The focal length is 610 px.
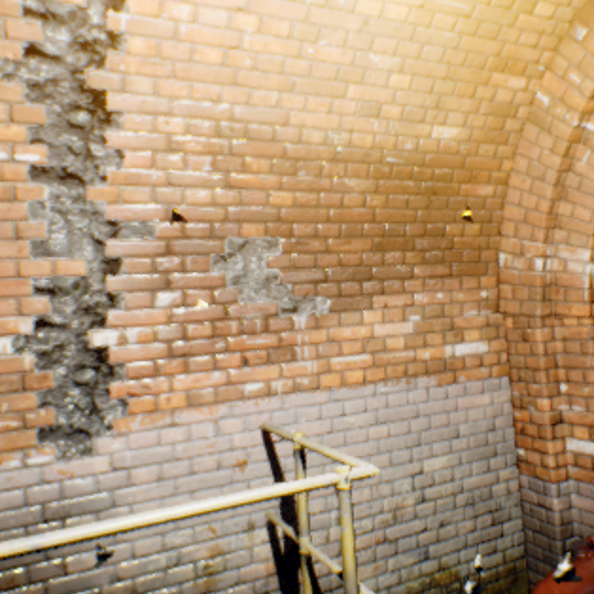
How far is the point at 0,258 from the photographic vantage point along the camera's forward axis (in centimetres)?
314

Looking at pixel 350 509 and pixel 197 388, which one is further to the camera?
pixel 197 388

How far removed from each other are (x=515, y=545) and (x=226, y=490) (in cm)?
217

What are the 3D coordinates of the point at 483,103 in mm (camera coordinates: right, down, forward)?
(1195, -1239, 3665)

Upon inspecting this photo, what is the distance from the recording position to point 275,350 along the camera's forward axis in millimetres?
3661

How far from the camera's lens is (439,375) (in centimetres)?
406

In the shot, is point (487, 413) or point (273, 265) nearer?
point (273, 265)

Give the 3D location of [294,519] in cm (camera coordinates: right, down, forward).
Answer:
(1, 130, 368)

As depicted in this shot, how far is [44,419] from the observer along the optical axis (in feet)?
10.7

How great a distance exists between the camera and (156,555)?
3.42 meters

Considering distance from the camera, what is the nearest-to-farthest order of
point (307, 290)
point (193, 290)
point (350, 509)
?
1. point (350, 509)
2. point (193, 290)
3. point (307, 290)

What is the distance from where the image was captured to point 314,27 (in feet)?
10.1

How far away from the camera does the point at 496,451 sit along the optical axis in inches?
166

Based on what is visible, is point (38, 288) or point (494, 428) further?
point (494, 428)

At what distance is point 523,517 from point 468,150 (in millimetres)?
2600

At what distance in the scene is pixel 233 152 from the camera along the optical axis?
3.34 m

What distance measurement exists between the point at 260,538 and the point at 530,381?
202cm

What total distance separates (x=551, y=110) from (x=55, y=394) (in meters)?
3.29

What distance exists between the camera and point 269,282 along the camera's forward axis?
3627 mm

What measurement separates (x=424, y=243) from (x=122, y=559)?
8.22 ft

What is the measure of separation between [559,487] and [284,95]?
304 cm

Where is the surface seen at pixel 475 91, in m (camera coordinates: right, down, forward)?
(1.12, -1.28, 3.59)

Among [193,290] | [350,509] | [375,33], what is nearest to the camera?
[350,509]
